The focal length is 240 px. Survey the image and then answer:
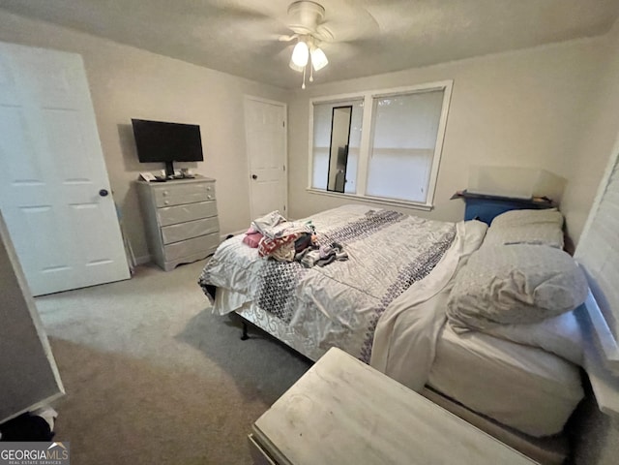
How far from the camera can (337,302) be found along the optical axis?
1209 mm

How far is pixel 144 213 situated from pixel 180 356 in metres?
1.92

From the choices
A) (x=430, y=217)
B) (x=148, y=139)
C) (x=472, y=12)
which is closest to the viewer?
(x=472, y=12)

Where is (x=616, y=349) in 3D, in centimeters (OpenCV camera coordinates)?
(87, 33, 67)

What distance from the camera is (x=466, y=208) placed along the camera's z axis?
8.55 ft

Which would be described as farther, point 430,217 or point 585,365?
point 430,217

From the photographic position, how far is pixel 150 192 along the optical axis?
2.54 meters

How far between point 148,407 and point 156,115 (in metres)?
2.84

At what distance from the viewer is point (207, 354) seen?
1657 millimetres

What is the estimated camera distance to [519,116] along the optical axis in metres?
2.31

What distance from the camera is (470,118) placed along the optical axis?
257 cm

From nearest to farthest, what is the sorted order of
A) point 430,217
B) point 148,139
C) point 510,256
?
point 510,256, point 148,139, point 430,217

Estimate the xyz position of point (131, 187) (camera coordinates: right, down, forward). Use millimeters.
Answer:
(-2030, -512, 2721)

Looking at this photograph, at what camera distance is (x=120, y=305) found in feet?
6.98

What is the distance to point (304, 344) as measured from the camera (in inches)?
56.1

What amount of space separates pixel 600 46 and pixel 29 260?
512 centimetres

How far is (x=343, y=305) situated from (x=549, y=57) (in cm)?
289

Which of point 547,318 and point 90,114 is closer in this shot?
point 547,318

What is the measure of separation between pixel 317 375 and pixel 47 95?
9.50 ft

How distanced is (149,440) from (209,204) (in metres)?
2.32

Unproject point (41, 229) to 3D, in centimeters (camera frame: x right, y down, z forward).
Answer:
(-237, -3, 211)

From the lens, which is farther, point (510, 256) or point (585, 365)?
point (510, 256)

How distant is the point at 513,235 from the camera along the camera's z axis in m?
1.57
